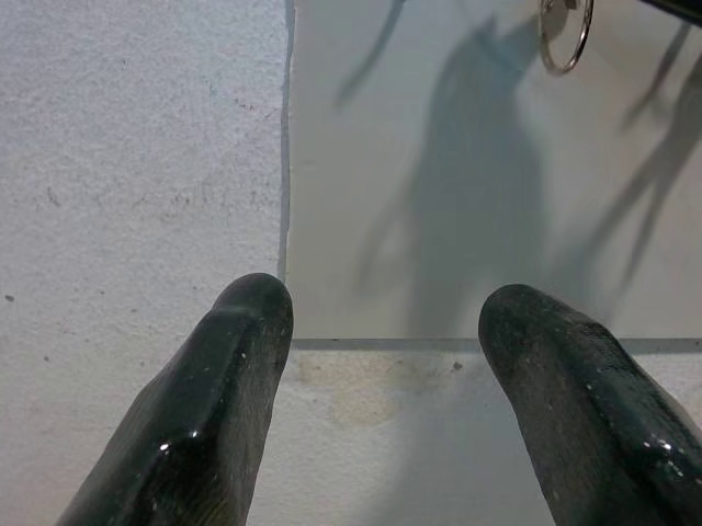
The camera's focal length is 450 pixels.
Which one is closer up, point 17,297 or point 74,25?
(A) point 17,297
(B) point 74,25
B
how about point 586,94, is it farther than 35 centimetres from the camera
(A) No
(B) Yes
A
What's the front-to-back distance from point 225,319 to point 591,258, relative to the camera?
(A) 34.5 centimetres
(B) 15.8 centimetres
B
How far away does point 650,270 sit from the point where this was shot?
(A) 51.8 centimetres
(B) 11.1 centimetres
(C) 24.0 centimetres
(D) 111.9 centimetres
C
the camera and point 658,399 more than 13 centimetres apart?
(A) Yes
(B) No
B
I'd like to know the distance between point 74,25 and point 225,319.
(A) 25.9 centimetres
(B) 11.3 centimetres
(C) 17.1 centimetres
C
